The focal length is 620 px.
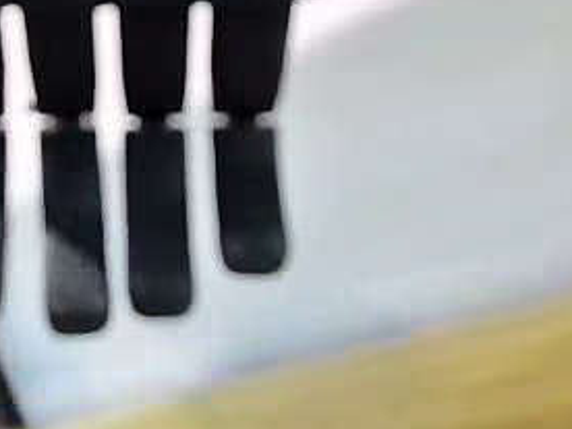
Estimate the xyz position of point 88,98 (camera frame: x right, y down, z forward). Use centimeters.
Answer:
(-3.7, -2.2, 11.2)

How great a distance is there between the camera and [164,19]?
0.103 m

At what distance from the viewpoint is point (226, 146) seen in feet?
0.377

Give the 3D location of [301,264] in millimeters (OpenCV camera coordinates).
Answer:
(8, 29, 396)

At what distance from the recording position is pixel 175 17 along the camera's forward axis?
102 mm

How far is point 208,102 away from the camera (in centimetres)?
11.4

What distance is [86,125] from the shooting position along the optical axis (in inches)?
4.54

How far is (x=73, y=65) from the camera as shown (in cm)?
10.4

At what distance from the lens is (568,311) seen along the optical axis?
0.318m

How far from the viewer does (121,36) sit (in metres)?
0.108

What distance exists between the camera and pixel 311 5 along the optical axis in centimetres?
34.8

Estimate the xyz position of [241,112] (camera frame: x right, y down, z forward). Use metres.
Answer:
(-0.008, -0.019, 0.114)
